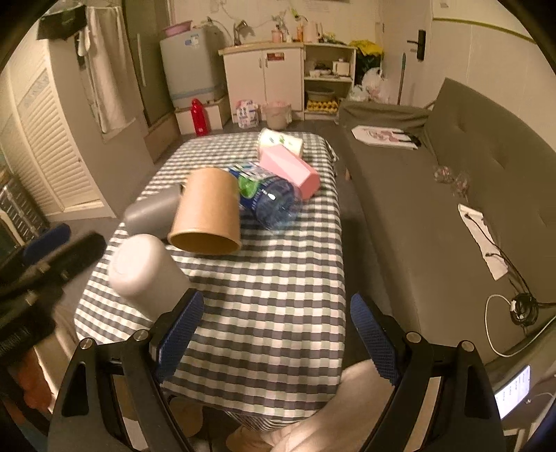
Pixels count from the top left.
> What distance is the surface at (307, 202) from the camera at? Reply in plain English.
34.3 centimetres.
> Tell me how far it is between the surface at (111, 161) and the cup at (146, 275). Reply in plain English.
Around 140.3 centimetres, point to point.
> If I'm looking through this camera, how far away is the surface at (430, 127)? Reply in plain English.
Roughly 84.6 centimetres from the viewpoint.
> How much greater is the camera distance to the surface at (282, 128) than to the cup at (146, 275)? Reply in plain English.
About 157.3 centimetres further away.
> Find the depth of the surface at (216, 195). Reply in plain English.
The camera is 23.3 centimetres from the surface at (216, 195).
> Guess how far the surface at (111, 161) is from the lens. Reply in plain English.
Around 102.6 centimetres.
